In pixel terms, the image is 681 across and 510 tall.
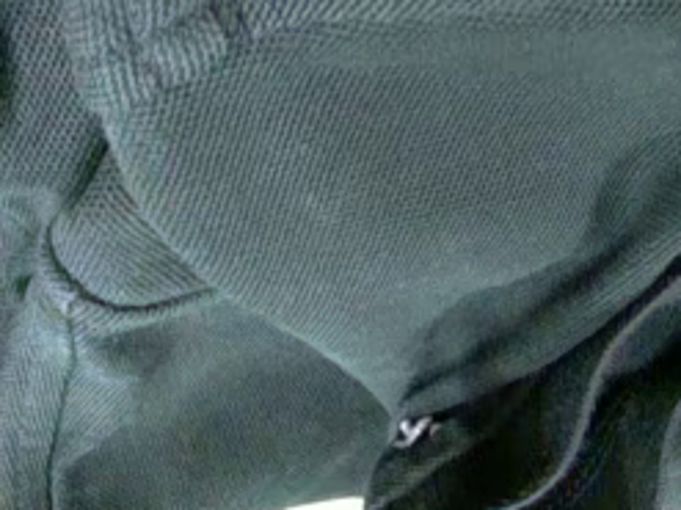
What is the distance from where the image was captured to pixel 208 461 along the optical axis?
178mm

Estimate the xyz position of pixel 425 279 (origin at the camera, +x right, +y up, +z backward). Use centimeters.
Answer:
(1.2, -0.4, -12.6)

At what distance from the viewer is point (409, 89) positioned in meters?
0.099

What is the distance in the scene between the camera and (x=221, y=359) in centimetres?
15.8

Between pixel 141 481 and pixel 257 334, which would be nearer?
pixel 257 334

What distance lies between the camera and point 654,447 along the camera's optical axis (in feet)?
0.482

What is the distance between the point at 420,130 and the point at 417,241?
0.019 m

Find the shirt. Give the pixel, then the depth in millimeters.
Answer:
[525, 100], 102 millimeters

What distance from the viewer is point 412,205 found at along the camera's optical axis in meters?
0.113

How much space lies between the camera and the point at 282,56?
0.093 metres

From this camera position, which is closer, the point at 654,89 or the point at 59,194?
the point at 654,89

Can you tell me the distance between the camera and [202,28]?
0.291ft

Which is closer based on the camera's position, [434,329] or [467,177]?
[467,177]

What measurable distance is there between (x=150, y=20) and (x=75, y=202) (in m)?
0.043

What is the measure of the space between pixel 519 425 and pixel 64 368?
0.247 feet

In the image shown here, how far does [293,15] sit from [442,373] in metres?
0.078

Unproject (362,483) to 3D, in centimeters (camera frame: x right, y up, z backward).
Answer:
(0.5, -4.8, -18.8)

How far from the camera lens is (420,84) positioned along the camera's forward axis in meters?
0.098
